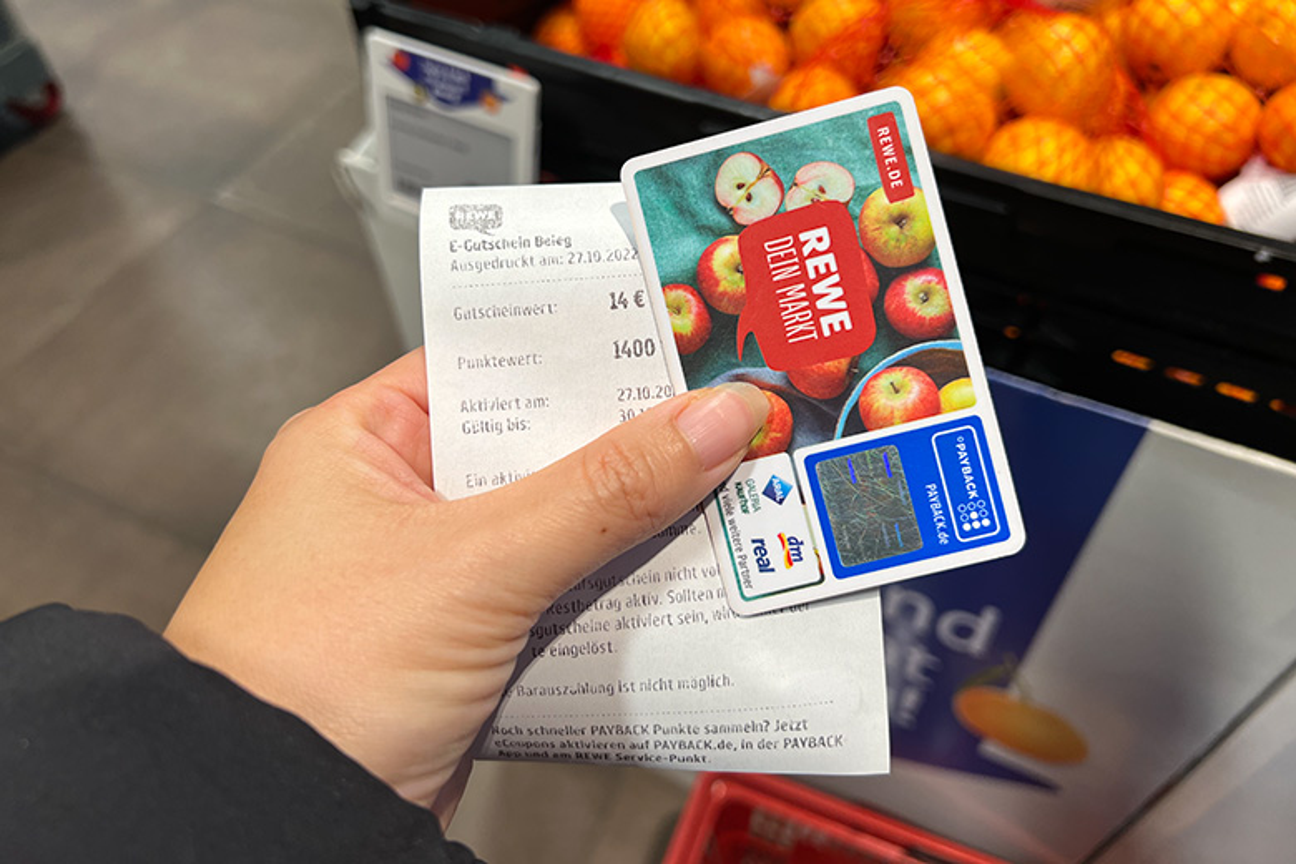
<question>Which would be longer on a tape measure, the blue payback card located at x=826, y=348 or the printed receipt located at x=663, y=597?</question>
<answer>The printed receipt.</answer>
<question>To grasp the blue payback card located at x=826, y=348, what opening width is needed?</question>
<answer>5.4 centimetres.</answer>
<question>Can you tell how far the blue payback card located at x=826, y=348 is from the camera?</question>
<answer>20.1 centimetres.</answer>
